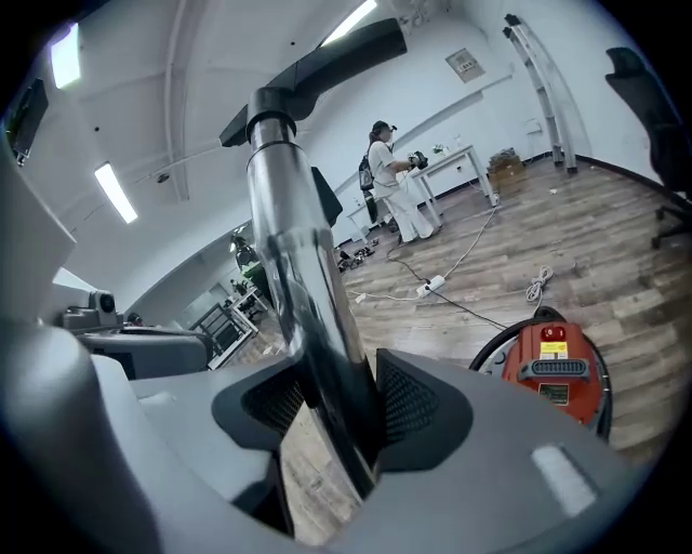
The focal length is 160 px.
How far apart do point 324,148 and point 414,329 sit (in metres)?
4.217

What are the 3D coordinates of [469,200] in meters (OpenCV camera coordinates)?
(1.908, -1.060, 1.963)

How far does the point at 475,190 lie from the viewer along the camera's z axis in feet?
6.947

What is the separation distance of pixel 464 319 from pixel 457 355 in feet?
0.735

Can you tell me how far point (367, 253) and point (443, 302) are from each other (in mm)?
1962

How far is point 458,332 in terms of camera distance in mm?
748

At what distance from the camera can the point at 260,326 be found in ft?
10.709

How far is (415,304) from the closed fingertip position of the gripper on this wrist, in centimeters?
120.5

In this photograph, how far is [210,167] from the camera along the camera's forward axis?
2.564m

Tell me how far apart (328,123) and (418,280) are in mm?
3881

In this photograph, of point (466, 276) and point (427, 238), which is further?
point (427, 238)

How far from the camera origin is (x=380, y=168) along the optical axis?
5.323 feet

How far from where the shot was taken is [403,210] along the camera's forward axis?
6.083 ft

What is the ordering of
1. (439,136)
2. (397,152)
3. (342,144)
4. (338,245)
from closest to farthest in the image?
(439,136) < (397,152) < (342,144) < (338,245)

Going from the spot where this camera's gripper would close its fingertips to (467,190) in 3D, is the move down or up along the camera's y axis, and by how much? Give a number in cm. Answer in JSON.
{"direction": "up", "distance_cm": 149.3}

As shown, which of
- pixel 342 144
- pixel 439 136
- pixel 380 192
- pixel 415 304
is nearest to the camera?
pixel 415 304

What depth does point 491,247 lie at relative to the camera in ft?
3.392

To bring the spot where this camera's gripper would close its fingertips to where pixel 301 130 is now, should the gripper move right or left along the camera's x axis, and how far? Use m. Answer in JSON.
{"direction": "left", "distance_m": 0.970}

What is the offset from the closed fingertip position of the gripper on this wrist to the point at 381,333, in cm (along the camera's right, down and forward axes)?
(29.3, 40.3, 102.9)

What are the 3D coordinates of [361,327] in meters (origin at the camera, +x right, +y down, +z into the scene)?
(0.165, 0.471, 1.332)

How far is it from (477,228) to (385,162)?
1.179 m

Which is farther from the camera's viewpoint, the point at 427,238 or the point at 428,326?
the point at 427,238

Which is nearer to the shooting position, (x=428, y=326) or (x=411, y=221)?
(x=428, y=326)

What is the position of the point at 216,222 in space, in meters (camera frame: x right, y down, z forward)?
(-2.934, -1.154, 3.195)

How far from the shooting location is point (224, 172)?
3.050m

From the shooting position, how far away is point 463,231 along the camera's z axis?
1494 mm

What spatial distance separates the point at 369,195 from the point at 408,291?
1.236 meters
